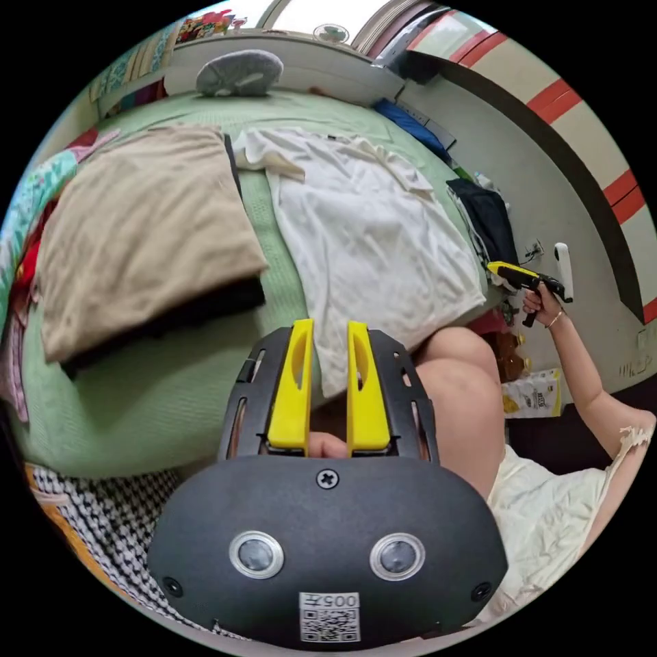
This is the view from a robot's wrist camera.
What's the straight distance from point x=188, y=297 over to point x=328, y=367?
Options: 36.3 centimetres | 11.6 centimetres | 64.2 centimetres | 20.5 centimetres
20.5 centimetres
What's the straight distance from point x=190, y=434 over to point x=295, y=165?
Options: 35.8 centimetres | 53.4 centimetres
53.4 centimetres
What's the straight distance from point x=390, y=299 over to point x=359, y=256?
Options: 9.8 centimetres | 68.7 centimetres | 35.8 centimetres | 18.7 centimetres
9.8 centimetres
What's the distance from my viewpoint to point x=359, y=256?
Options: 33.7 centimetres | 23.3 centimetres | 48.8 centimetres | 16.1 centimetres
33.7 centimetres
How far away does point x=188, y=297 sit from the point where this was shot?
Options: 17.1 centimetres | 8.7 centimetres | 24.0 centimetres | 12.2 centimetres
17.1 centimetres
